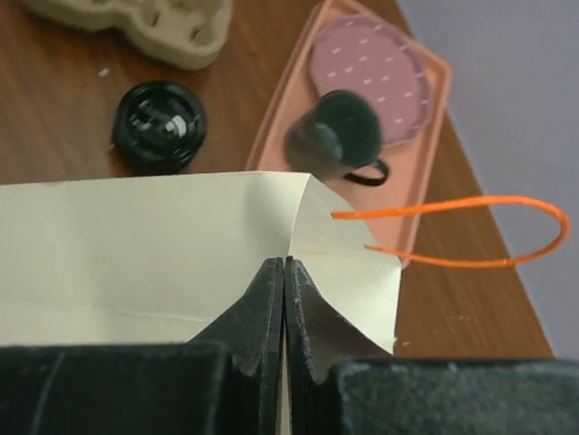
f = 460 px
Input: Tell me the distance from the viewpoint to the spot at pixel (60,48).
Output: Roughly 0.495 m.
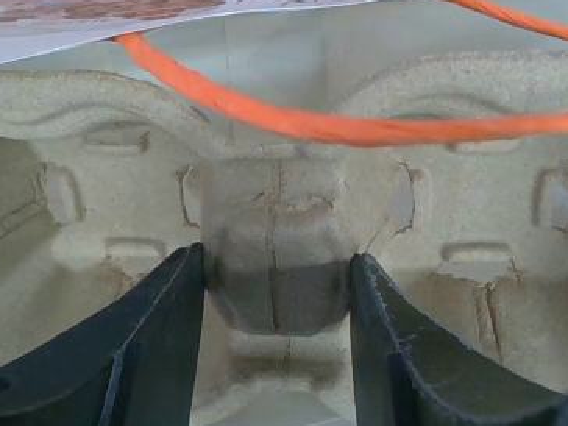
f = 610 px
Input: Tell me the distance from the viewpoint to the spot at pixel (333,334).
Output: Roughly 0.161 m.
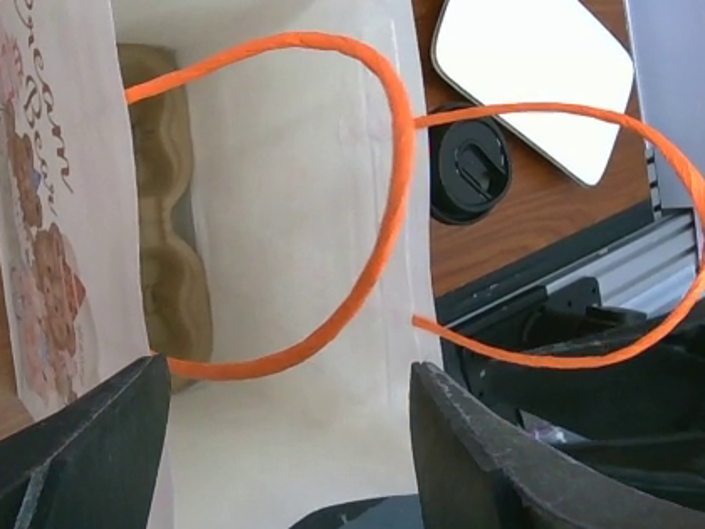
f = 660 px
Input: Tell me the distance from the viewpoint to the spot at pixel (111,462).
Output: Roughly 0.103 m.
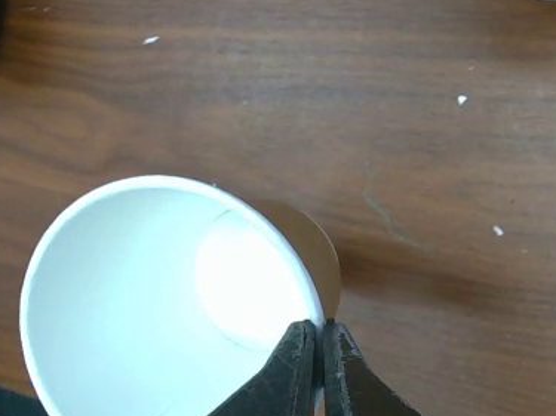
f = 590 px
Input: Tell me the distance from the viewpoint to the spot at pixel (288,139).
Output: Roughly 0.310 m.
